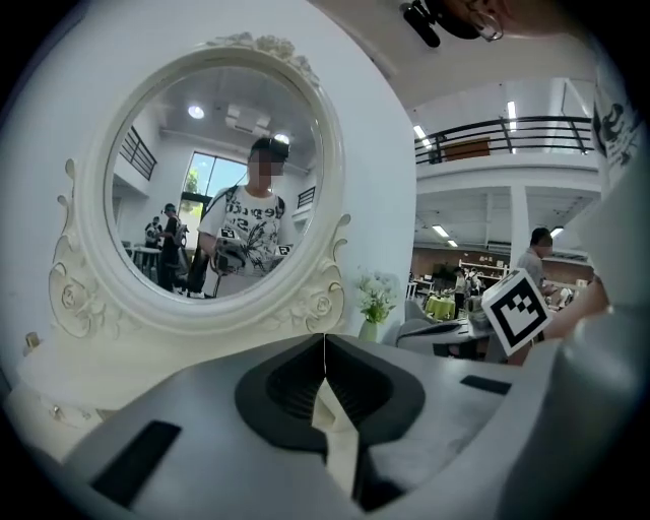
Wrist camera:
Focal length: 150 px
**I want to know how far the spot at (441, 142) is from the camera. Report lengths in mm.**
2178 mm

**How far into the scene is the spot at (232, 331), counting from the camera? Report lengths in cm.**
25 cm

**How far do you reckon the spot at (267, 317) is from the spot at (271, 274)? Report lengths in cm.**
9 cm

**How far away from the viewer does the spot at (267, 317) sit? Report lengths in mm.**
294 mm

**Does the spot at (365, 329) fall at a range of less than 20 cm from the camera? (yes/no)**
no

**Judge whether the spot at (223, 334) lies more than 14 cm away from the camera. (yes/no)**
yes

